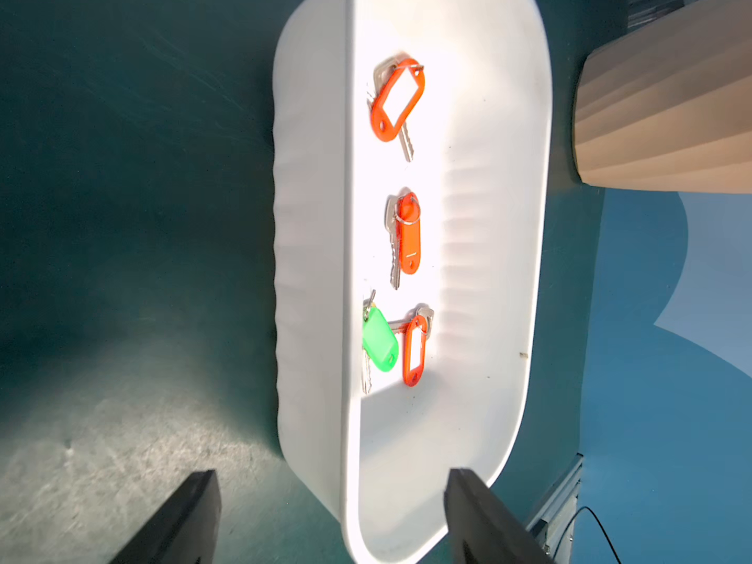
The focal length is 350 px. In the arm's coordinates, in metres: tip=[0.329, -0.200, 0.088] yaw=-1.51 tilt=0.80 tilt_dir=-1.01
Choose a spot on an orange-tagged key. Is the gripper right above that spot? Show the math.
Orange-tagged key: at (407, 209)
Where the gripper would land: (215, 374)
Error right in the image ~ 0.116 m
Error up in the image ~ 0.067 m
Image right, in the arm's axes = (cos(yaw), sin(yaw)) = (cos(-1.51), sin(-1.51)) = (0.061, -0.998)
Image up, in the arm's axes = (-sin(yaw), cos(yaw)) = (0.998, 0.061)
Move = error right * image right + error up * image up = 0.116 * (0.061, -0.998) + 0.067 * (0.998, 0.061) = (0.074, -0.112) m
Goal = tip + move = (0.329, -0.200) + (0.074, -0.112) = (0.403, -0.312) m
Length of the move = sqrt(0.074**2 + (-0.112)**2) = 0.134 m
Lined up (within 0.02 m)? 0.134 >= 0.02, so no
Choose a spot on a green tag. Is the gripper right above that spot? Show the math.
Green tag: at (379, 342)
Where the gripper would land: (215, 374)
Error right in the image ~ 0.096 m
Error up in the image ~ -0.007 m, after correcting for the viewing angle (in raw pixels, the point is above the landing spot)
Image right, in the arm's axes = (cos(yaw), sin(yaw)) = (cos(-1.51), sin(-1.51)) = (0.061, -0.998)
Image up, in the arm's axes = (-sin(yaw), cos(yaw)) = (0.998, 0.061)
Move = error right * image right + error up * image up = 0.096 * (0.061, -0.998) + (-0.007) * (0.998, 0.061) = (-0.001, -0.096) m
Goal = tip + move = (0.329, -0.200) + (-0.001, -0.096) = (0.328, -0.296) m
Length of the move = sqrt((-0.001)**2 + (-0.096)**2) = 0.096 m
Lined up (within 0.02 m)? 0.096 >= 0.02, so no
